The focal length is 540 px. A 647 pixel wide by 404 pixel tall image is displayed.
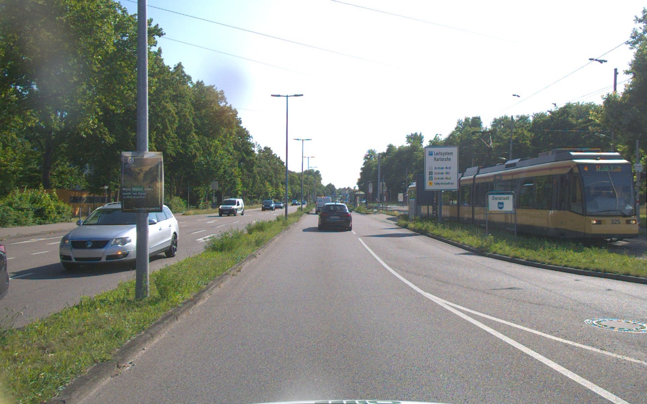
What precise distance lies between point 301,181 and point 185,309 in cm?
6017

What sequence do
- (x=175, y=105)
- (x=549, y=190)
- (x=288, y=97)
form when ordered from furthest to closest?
(x=175, y=105) > (x=288, y=97) > (x=549, y=190)

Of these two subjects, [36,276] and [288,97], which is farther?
[288,97]

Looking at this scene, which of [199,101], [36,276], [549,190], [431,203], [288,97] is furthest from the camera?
[199,101]

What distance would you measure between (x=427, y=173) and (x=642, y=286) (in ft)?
69.0

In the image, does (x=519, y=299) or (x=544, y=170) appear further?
(x=544, y=170)

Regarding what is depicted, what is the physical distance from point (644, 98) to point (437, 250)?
2686 cm

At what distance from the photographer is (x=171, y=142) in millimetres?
57615

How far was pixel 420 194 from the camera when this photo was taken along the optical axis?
36.3m

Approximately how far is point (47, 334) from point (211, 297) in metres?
3.00

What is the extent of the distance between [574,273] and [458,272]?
9.00 ft

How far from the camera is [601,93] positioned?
37436 mm

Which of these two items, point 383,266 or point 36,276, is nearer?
point 36,276

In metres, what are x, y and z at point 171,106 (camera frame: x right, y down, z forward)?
(-15.37, -8.60, 53.18)

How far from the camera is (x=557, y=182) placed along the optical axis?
2058cm

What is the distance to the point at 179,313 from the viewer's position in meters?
6.96

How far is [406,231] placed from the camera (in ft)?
94.3

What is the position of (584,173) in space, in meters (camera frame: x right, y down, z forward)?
(9.23, -0.87, 19.68)

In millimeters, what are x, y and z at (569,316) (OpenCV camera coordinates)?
(3284, 1530, 7426)

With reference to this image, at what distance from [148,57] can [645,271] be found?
34.4ft

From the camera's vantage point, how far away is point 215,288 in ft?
30.5

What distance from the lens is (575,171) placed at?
19674 millimetres

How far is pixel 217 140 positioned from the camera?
75.6 meters
